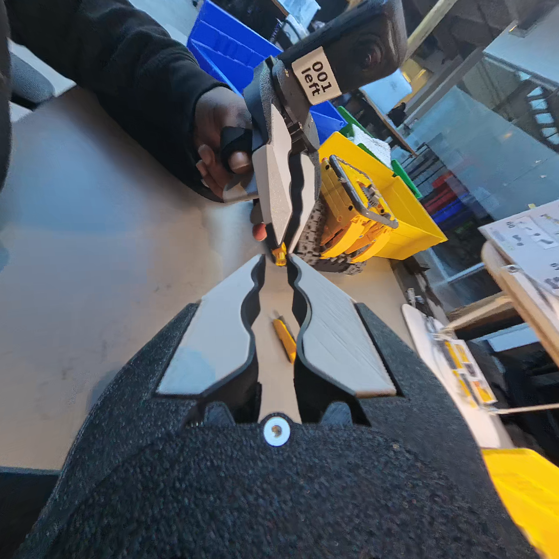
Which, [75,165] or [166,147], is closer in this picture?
[75,165]

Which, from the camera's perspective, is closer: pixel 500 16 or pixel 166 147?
pixel 166 147

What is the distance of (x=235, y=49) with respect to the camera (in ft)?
1.440

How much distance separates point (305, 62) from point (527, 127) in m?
5.494

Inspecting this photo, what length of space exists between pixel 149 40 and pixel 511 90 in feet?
20.278

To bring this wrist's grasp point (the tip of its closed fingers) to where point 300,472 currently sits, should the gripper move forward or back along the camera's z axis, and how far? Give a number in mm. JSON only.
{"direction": "back", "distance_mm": 107}

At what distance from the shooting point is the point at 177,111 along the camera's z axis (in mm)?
235

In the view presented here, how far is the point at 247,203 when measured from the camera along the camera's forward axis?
0.327 m

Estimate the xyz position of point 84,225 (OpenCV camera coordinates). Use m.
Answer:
(-0.150, -0.042, 0.181)

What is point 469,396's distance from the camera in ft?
1.277

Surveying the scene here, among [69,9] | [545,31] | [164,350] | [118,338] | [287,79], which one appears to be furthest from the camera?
[545,31]

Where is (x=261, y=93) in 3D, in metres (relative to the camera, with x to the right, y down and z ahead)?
(-0.011, -0.122, 0.153)

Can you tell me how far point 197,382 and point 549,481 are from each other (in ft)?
1.168

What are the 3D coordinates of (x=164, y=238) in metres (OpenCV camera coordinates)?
(-0.107, -0.038, 0.217)

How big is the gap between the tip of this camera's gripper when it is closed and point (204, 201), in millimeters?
172

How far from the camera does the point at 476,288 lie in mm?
3939

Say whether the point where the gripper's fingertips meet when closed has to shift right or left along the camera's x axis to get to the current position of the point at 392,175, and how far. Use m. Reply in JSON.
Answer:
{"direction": "right", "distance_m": 0.283}

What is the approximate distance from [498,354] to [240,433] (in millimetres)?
4185

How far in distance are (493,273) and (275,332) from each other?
36.4 centimetres

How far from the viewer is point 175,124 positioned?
0.243 m

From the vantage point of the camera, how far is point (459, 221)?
418.0 centimetres

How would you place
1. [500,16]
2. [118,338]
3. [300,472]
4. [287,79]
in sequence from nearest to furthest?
[300,472], [118,338], [287,79], [500,16]

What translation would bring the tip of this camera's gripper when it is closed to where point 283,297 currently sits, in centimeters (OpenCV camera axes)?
(0.4, 3.6, 11.7)

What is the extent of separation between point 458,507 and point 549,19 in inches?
274.18

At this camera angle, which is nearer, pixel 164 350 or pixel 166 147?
pixel 164 350

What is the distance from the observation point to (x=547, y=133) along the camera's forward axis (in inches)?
132.35

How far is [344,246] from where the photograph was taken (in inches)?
10.59
